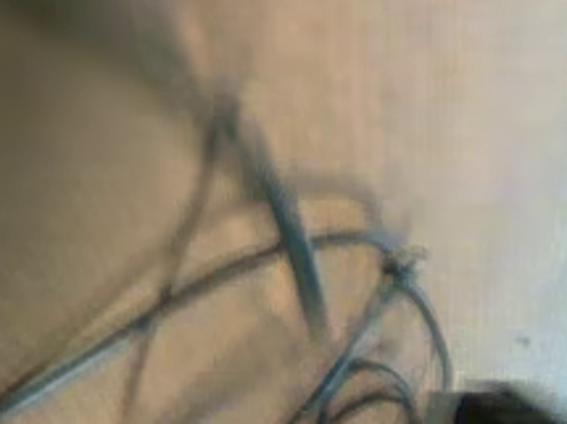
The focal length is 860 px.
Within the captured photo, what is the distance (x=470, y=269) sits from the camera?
455 millimetres

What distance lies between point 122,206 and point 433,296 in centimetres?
23.9

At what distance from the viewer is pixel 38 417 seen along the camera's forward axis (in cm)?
25.9

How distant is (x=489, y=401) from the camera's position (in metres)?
0.095

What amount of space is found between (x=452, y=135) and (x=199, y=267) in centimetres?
13.3

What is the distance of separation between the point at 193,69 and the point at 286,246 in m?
0.101

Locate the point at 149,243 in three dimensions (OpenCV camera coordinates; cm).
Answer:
(-4.0, 0.9, 25.1)

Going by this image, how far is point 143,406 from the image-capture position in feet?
0.981

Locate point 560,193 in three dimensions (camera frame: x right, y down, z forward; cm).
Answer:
(14.5, -1.1, 49.1)

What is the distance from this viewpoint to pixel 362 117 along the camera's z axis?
0.301 m

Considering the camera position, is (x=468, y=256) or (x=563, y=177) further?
(x=563, y=177)

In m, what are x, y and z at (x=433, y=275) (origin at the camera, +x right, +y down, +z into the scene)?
(0.068, 0.029, 0.424)

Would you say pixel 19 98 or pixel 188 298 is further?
pixel 188 298

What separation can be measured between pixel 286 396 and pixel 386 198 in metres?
0.098

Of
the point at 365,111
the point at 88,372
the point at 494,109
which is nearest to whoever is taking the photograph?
the point at 88,372

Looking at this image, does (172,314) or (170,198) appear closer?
(170,198)

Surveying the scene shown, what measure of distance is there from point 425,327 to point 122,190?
0.260 m

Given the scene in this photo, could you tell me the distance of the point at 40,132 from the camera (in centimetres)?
19.7

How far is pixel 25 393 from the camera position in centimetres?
24.7

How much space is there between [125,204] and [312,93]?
73 mm

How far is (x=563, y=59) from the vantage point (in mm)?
397

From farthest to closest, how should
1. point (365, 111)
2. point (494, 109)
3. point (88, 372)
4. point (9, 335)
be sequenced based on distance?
point (494, 109) > point (365, 111) > point (88, 372) > point (9, 335)

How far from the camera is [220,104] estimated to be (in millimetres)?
241
